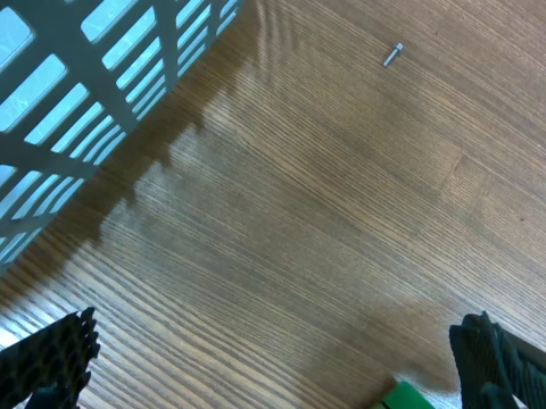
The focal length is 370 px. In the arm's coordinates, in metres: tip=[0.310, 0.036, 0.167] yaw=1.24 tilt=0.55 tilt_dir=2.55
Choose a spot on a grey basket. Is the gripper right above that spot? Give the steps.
Grey basket: at (41, 74)
Where the gripper would land: (234, 267)
Error right in the image ~ -0.062 m
Error up in the image ~ 0.069 m
Image right, in the arm's axes = (cos(yaw), sin(yaw)) = (cos(1.24), sin(1.24)) = (0.325, 0.946)
Image up, in the arm's axes = (-sin(yaw), cos(yaw)) = (-0.946, 0.325)
Move = error right * image right + error up * image up = -0.062 * (0.325, 0.946) + 0.069 * (-0.946, 0.325) = (-0.085, -0.036) m
New position = tip + move = (0.310, 0.036) + (-0.085, -0.036) = (0.225, 0.000) m
Distance to move = sqrt((-0.085)**2 + (-0.036)**2) = 0.092 m
Lined up (within 0.02 m)? 0.092 >= 0.02, so no
